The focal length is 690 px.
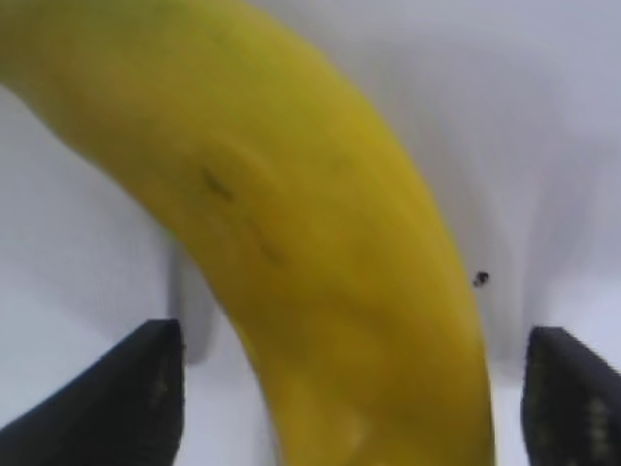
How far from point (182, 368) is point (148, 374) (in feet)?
0.06

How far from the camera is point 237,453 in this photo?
138 millimetres

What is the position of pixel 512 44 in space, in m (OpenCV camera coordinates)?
(0.037, -0.034, 0.122)

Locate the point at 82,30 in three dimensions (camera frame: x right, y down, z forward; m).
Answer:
(-0.033, -0.029, 0.100)

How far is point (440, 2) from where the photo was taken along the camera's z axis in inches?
4.73

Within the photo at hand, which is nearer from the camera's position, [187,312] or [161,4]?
[161,4]

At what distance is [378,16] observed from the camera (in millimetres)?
121

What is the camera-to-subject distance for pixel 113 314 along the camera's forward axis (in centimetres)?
13.2

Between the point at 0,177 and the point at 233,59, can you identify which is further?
the point at 0,177

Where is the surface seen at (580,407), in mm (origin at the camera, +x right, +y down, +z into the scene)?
(38, 24, 96)

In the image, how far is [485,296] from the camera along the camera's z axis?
0.13 metres

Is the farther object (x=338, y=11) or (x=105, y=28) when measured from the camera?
(x=338, y=11)

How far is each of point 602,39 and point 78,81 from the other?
3.53 inches

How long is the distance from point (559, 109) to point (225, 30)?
2.50 inches

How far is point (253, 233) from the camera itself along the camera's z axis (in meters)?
0.10

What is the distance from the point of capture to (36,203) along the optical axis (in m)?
0.13

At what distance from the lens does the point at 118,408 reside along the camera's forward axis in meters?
0.09

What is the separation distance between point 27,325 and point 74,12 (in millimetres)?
61

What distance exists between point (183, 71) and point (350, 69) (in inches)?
1.43

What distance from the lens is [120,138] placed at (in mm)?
101

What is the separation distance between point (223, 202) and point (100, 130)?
0.83 inches
